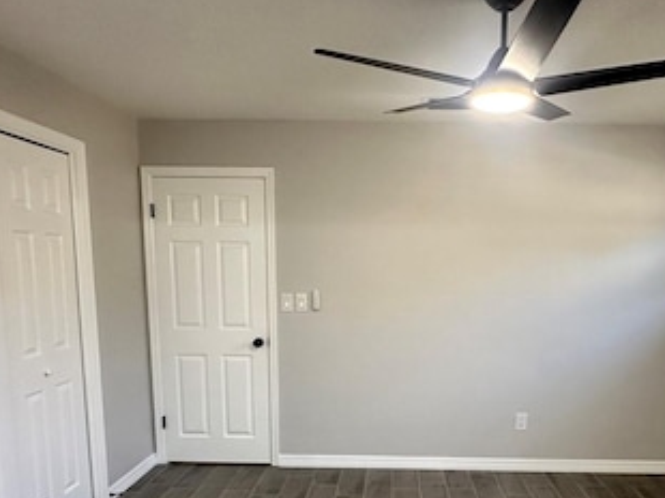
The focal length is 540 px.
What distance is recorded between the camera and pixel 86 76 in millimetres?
3122

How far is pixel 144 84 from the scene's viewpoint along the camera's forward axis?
3.21 metres

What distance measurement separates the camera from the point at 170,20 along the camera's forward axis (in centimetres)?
238

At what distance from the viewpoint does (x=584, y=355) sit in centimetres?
352

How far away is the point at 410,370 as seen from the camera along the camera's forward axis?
3.67m

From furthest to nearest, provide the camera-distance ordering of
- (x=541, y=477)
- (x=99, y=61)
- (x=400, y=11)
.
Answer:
1. (x=541, y=477)
2. (x=99, y=61)
3. (x=400, y=11)

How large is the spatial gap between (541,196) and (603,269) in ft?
2.16

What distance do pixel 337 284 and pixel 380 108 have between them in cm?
115

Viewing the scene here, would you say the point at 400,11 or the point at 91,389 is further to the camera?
the point at 91,389

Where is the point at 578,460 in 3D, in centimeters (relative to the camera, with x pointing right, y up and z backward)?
(178, -152, -349)

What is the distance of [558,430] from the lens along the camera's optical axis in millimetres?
3521

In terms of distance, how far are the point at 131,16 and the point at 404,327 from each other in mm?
2314

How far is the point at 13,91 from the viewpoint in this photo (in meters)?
2.79

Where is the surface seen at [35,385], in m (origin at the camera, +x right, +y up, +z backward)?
(-1.46, -0.71, -2.76)

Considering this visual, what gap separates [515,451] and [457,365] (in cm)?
76

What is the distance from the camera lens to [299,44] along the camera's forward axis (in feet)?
8.29

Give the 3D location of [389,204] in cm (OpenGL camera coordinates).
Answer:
(41, 26, -372)

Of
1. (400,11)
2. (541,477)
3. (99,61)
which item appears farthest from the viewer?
(541,477)

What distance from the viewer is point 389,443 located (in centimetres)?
367

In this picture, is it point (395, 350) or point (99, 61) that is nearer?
point (99, 61)

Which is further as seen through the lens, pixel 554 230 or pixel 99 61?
pixel 554 230

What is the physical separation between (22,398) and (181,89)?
1801 millimetres

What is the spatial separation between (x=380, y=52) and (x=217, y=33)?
0.69 m
